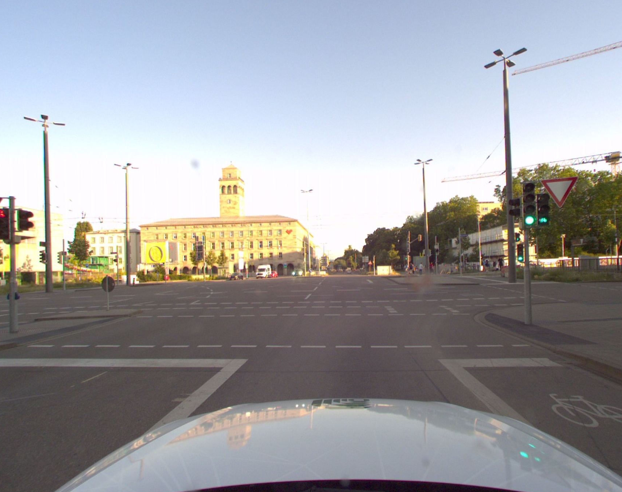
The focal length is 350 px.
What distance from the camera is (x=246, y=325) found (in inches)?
396

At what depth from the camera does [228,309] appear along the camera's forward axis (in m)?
14.2

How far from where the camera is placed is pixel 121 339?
8423 mm

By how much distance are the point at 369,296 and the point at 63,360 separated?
13519 mm

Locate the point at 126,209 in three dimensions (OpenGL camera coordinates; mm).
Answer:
(-22006, 4240, -44757)

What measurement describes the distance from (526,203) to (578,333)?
3.28m

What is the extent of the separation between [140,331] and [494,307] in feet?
38.3

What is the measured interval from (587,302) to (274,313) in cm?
1193

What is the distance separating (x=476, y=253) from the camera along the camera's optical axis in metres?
67.4

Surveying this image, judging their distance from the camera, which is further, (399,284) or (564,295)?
(399,284)

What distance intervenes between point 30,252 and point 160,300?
200 ft

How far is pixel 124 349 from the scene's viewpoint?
7297 mm

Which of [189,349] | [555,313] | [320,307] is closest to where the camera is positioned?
[189,349]

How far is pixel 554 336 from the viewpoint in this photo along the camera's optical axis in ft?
23.4

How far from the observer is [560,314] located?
10.1 m

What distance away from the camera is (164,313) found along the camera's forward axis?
44.1 ft

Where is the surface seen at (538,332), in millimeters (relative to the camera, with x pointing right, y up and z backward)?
(5292, -1963, -7743)

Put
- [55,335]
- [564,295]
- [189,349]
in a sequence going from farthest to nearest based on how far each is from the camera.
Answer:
[564,295]
[55,335]
[189,349]

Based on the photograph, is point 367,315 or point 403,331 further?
point 367,315

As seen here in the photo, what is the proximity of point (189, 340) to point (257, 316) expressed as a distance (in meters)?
3.80

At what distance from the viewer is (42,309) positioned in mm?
18612

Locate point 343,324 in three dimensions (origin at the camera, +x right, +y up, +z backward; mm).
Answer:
(941, -2156, -9735)
